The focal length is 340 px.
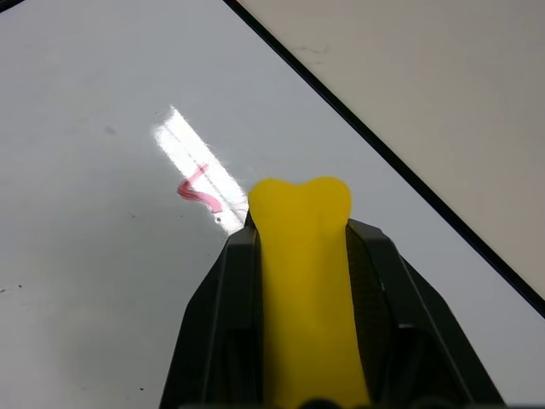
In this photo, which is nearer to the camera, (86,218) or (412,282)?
(412,282)

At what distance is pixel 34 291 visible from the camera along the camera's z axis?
11.5cm

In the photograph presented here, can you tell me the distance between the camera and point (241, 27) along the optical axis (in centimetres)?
14.8

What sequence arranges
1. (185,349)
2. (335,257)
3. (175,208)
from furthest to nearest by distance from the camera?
(175,208) → (335,257) → (185,349)

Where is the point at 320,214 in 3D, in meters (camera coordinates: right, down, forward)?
(0.015, 0.003, 0.098)

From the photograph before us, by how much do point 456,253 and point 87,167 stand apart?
0.145 meters

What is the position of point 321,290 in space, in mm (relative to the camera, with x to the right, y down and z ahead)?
(14, 22, 87)

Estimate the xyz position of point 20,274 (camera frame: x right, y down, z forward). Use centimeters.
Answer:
(-8.7, 2.5, 11.7)

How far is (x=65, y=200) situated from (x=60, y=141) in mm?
25

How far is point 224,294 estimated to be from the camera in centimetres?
6.7

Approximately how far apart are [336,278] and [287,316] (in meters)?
0.017

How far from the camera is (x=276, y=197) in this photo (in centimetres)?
10.1

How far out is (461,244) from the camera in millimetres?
127

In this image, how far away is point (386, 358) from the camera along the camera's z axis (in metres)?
0.066

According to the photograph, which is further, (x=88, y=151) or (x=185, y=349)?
(x=88, y=151)

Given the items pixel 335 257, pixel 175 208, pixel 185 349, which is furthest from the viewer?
pixel 175 208

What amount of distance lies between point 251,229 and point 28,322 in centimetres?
8.5

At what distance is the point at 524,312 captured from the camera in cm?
12.2

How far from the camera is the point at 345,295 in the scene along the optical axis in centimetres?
8.7

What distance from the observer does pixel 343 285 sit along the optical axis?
0.088 meters
